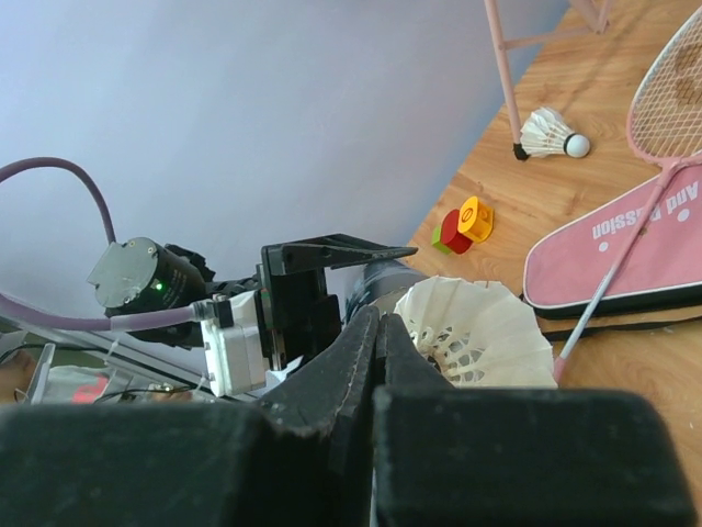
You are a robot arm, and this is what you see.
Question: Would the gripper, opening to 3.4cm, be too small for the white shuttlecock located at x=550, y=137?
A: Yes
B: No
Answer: A

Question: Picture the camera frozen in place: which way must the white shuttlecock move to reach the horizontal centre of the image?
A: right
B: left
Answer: B

